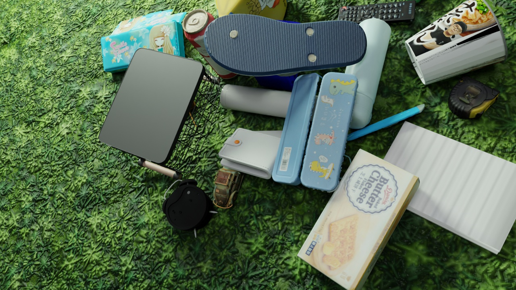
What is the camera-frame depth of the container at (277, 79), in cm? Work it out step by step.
Opposite edges: (299, 22), (268, 88)
Real size across the line of sight ≈ 15.0 cm
Apparent size = √((299 - 268)² + (88 - 22)²) = 73 px
Focal length ≈ 370 px
Depth = focal length × real size / apparent size = 370 × 15.0 / 73 = 76.0 cm
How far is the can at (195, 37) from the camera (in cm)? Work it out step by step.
Opposite edges: (195, 9), (223, 78)
Real size across the line of sight ≈ 15.6 cm
Apparent size = √((223 - 195)² + (78 - 9)²) = 74 px
Depth = focal length × real size / apparent size = 370 × 15.6 / 74 = 78.0 cm
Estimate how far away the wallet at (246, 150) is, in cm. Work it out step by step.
Opposite edges: (224, 142), (276, 155)
Real size across the line of sight ≈ 10.5 cm
Apparent size = √((276 - 224)² + (155 - 142)²) = 54 px
Depth = focal length × real size / apparent size = 370 × 10.5 / 54 = 71.9 cm
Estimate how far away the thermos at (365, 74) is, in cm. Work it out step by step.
Opposite edges: (376, 18), (351, 128)
Real size across the line of sight ≈ 21.2 cm
Apparent size = √((376 - 351)² + (128 - 18)²) = 113 px
Depth = focal length × real size / apparent size = 370 × 21.2 / 113 = 69.4 cm
